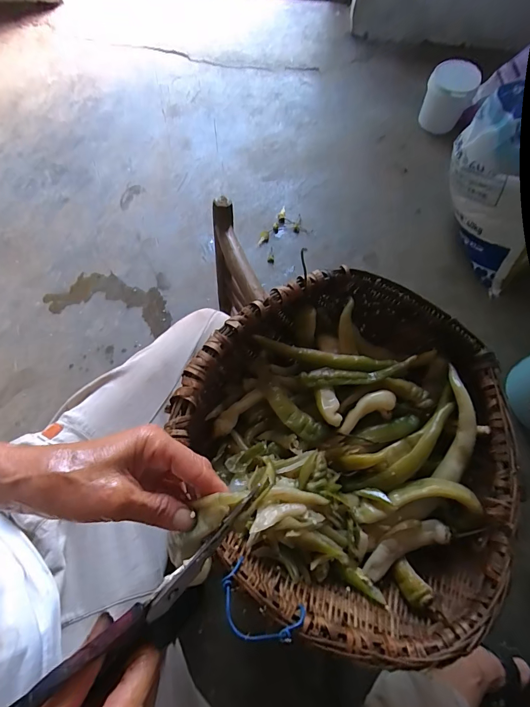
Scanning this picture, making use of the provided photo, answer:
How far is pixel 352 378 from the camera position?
1.405 ft

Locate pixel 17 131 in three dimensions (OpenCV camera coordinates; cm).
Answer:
(-74.5, -66.6, 109.5)

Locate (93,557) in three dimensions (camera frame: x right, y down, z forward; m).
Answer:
(-0.177, 0.211, 0.376)

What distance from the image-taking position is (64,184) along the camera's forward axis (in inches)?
41.94

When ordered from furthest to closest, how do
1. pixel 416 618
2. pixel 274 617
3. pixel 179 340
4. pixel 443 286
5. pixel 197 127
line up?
pixel 197 127
pixel 443 286
pixel 179 340
pixel 416 618
pixel 274 617

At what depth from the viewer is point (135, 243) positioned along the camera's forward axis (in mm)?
1001

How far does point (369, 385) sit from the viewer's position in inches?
16.91

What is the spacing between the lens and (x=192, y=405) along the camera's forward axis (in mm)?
358

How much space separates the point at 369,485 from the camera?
1.337 feet

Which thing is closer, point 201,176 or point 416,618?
point 416,618

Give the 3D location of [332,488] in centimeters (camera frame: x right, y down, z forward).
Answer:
(7.3, 14.6, 39.4)

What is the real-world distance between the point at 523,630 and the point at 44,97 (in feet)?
5.930

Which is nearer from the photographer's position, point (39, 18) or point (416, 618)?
point (416, 618)

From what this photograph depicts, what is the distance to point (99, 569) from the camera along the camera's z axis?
371 mm

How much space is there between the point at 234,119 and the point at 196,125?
13.0cm

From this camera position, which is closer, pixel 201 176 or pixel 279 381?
pixel 279 381

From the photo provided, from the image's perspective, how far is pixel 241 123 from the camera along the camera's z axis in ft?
3.976

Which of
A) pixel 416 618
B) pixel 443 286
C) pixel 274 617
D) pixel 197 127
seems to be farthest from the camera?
pixel 197 127

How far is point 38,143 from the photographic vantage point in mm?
1095

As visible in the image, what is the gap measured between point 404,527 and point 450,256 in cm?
86.0

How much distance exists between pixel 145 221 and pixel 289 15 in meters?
1.012

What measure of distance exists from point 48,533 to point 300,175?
109.6 cm

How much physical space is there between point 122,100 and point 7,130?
1.170ft
